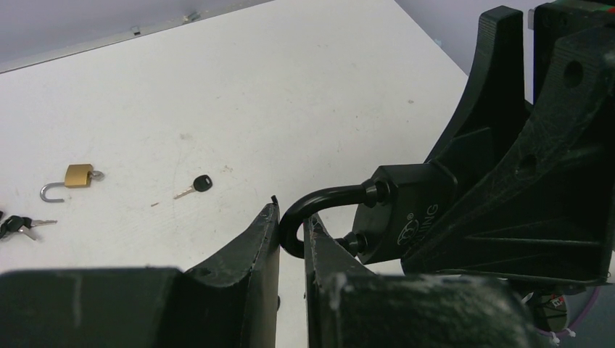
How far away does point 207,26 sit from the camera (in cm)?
66.3

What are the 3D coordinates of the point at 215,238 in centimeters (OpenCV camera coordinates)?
(-13.8, 9.2, 47.8)

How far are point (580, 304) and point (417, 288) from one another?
694 millimetres

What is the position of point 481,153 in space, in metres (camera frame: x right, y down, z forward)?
(0.088, -0.012, 0.157)

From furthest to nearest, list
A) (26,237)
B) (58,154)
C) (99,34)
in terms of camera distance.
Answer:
(99,34)
(58,154)
(26,237)

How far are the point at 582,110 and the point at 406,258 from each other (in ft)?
0.30

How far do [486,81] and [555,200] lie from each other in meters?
0.06

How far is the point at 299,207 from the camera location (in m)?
0.13

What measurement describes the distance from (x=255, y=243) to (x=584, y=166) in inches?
4.37

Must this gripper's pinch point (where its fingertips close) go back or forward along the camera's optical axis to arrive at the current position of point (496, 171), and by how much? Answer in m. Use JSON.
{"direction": "back", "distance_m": 0.028}

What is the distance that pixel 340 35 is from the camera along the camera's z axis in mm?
709

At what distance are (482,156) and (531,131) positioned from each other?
55mm

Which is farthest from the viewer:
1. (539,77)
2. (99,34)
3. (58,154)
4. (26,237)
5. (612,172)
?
(99,34)

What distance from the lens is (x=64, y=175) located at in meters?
0.48

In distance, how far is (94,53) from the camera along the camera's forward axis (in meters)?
0.59

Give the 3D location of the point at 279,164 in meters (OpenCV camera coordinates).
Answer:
(-0.046, -0.023, 0.547)

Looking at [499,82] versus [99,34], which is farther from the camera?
[99,34]

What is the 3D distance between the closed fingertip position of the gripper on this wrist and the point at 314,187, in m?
0.39

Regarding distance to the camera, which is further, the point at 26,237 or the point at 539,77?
the point at 26,237

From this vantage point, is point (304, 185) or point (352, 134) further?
point (352, 134)

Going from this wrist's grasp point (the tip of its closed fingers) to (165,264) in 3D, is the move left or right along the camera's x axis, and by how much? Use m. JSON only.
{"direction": "left", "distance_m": 0.198}

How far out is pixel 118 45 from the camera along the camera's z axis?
611 millimetres

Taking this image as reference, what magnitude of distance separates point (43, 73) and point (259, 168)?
43.0 centimetres

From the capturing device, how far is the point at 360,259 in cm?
15.8

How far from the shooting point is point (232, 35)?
66.0 cm

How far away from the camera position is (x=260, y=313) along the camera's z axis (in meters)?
0.08

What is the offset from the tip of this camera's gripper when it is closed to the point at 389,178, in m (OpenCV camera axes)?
(0.041, -0.017, -0.015)
